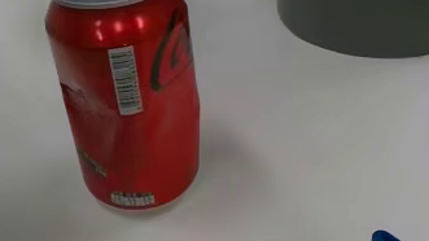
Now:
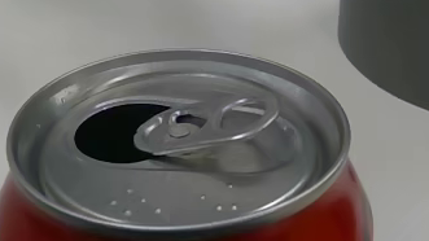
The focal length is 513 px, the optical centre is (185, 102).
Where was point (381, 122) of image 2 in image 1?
[291, 56]
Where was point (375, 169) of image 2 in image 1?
[276, 80]
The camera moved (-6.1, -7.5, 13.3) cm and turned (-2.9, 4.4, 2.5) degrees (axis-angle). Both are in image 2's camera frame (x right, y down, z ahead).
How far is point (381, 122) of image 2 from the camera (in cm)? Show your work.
Match in image 1: (291, 56)
Lens distortion: small
With the camera's turn undone = (291, 56) rotated by (2.9, -4.4, -2.5) degrees = (248, 27)
Shift in x = 248 - 381 = -133 px
Pixels from centre = 248 - 185 = 63 px
Depth = (focal length * move right - pixels from centre * move ahead) / shift = (513 * (-6.1) - 63 * 13.3) / (-133) = (-3129.3 - 837.9) / (-133) = -3967.2 / (-133) = 29.8 cm
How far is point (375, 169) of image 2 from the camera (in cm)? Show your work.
Match in image 1: (276, 80)
Lens distortion: small
With the camera's turn undone = (276, 80) rotated by (2.9, -4.4, -2.5) degrees = (234, 51)
Shift in x = 234 - 375 = -141 px
Pixels from centre = 234 - 185 = 49 px
Depth = (focal length * move right - pixels from centre * move ahead) / shift = (513 * (-6.1) - 49 * 13.3) / (-141) = (-3129.3 - 651.7) / (-141) = -3781 / (-141) = 26.8 cm
